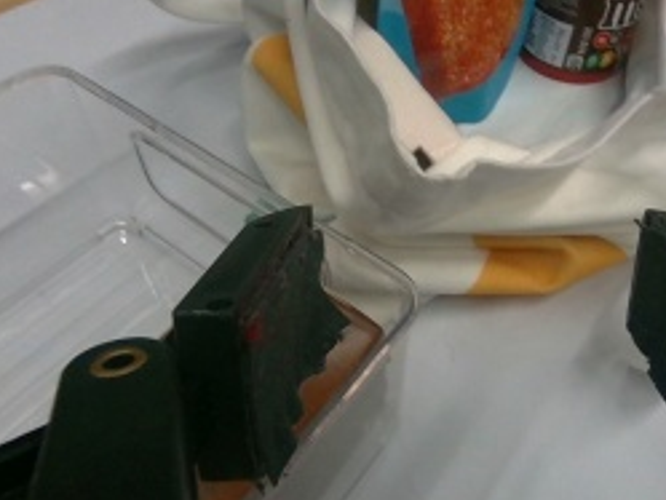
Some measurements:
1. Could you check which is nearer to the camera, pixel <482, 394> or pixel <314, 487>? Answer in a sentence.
Checking pixel <482, 394> against pixel <314, 487>, the one with less depth is pixel <314, 487>.
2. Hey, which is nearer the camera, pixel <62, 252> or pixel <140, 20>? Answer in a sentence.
Of the two, pixel <62, 252> and pixel <140, 20>, the one nearest the camera is pixel <62, 252>.
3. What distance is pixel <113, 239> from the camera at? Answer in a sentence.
From the look of it, pixel <113, 239> is 26.3 centimetres from the camera.
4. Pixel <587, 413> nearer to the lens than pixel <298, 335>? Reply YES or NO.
NO
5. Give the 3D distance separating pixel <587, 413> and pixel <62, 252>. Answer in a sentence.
The straight-line distance between pixel <587, 413> and pixel <62, 252> is 21.9 centimetres.
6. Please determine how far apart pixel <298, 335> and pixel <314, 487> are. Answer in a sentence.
Pixel <314, 487> lies at a distance from pixel <298, 335> of about 9.9 centimetres.
